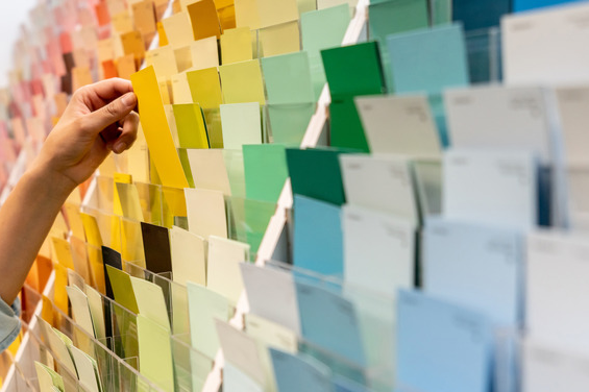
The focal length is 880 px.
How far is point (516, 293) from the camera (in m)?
0.575
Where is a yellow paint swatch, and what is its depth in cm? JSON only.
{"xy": [157, 129], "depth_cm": 95.1}
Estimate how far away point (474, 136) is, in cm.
60.5
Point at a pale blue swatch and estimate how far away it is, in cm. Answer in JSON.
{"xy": [442, 361], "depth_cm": 59.5}
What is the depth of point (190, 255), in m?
0.871
